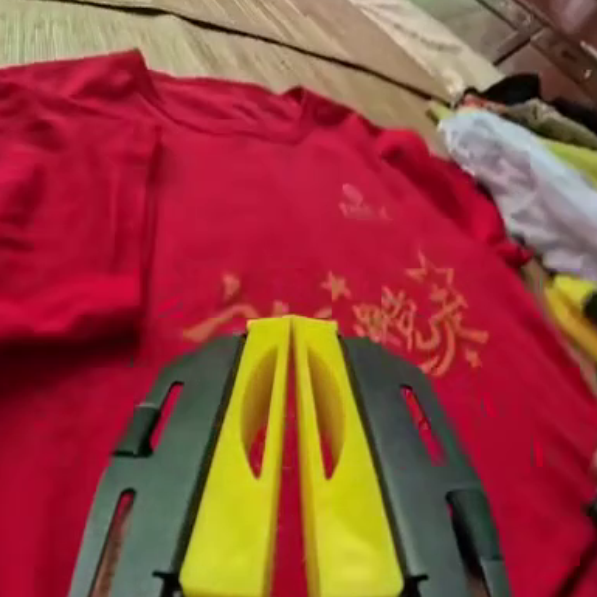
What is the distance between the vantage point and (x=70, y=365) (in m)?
0.200

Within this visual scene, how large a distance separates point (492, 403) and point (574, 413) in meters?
0.139

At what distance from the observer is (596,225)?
0.523 metres

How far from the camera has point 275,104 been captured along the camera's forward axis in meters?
0.470

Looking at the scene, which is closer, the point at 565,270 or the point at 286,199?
the point at 286,199

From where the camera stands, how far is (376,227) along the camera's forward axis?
42.1 cm

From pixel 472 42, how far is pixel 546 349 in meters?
1.301

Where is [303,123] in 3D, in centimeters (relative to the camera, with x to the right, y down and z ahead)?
(0.6, -19.6, 47.2)

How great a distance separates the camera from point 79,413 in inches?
7.42

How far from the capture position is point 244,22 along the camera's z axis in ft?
1.996

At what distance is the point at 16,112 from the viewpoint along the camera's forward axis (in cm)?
26.3

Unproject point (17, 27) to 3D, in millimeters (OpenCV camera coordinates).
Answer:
(-287, -288, 351)

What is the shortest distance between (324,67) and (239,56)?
0.179 metres

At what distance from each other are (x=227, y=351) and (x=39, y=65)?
14.48 inches

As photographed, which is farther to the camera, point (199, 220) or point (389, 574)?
point (199, 220)

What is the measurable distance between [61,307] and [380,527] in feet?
0.644

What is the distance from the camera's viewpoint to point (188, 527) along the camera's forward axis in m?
0.067

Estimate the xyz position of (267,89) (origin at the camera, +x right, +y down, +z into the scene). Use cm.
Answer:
(-3.5, -24.4, 48.1)

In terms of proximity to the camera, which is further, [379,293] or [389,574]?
[379,293]

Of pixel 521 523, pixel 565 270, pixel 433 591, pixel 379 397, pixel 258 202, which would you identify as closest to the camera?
pixel 433 591

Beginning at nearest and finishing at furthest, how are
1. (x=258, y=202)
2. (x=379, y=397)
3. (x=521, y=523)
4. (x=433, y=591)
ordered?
(x=433, y=591) < (x=379, y=397) < (x=521, y=523) < (x=258, y=202)

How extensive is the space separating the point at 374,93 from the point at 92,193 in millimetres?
567

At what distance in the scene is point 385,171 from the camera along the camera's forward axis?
502mm
